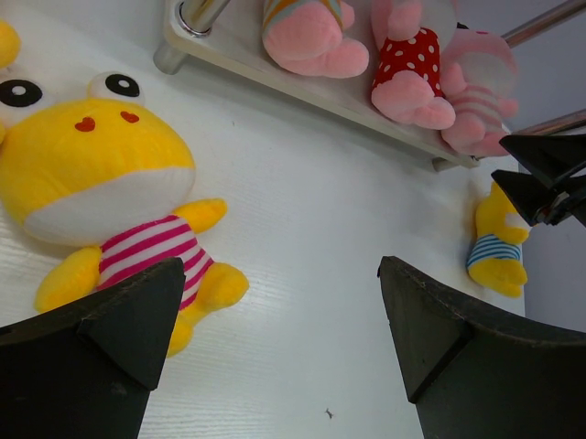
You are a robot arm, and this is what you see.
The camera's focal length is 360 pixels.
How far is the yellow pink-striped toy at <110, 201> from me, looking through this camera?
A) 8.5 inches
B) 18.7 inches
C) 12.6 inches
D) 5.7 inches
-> A)
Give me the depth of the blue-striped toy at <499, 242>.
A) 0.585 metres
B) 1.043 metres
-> A)
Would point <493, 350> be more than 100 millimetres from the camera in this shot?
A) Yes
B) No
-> B)
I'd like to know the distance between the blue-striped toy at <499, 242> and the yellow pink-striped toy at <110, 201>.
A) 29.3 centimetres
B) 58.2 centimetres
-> B)
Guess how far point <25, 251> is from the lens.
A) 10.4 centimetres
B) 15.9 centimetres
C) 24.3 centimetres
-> C)
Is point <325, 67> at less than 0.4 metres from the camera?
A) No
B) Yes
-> B)
